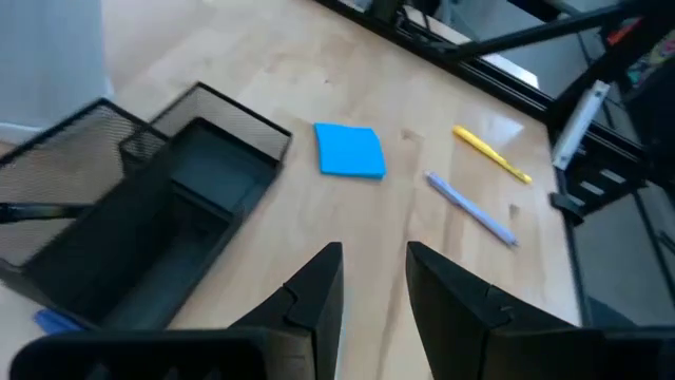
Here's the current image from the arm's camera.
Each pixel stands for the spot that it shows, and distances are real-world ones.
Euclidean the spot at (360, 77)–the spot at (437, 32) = 0.26m
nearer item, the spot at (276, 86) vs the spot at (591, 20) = the spot at (276, 86)
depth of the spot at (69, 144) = 0.20m
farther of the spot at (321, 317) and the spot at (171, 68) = the spot at (171, 68)
